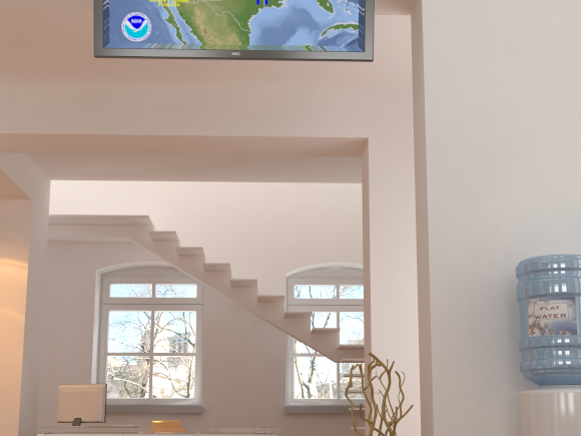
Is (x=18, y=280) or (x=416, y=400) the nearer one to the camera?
(x=416, y=400)

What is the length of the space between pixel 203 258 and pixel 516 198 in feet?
20.0

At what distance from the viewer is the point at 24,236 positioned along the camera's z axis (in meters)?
8.84

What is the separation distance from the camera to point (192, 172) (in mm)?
9416

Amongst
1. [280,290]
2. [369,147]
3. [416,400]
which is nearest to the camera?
[416,400]

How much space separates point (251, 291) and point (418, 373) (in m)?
3.70

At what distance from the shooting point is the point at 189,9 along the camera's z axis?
4.46 m

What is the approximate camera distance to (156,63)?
665cm

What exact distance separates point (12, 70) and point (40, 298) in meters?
3.18

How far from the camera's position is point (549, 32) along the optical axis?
461 centimetres

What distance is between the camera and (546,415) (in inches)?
148

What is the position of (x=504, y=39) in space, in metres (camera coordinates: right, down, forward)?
(1.10, -0.91, 4.59)

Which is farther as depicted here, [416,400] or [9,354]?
[9,354]

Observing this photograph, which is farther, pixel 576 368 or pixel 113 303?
pixel 113 303

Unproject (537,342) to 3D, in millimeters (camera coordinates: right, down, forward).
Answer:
(1080, 543, 3858)

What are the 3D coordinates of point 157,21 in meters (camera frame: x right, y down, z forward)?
(-0.66, -0.97, 4.45)

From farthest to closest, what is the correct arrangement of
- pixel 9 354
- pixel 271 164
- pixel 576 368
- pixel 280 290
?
pixel 280 290 → pixel 271 164 → pixel 9 354 → pixel 576 368

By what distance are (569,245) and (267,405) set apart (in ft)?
21.6

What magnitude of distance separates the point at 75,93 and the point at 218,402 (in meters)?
4.66

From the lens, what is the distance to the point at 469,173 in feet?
14.5

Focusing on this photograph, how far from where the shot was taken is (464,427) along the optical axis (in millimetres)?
4130

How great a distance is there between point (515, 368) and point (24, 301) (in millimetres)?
5804

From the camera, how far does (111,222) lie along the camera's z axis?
9.96 m
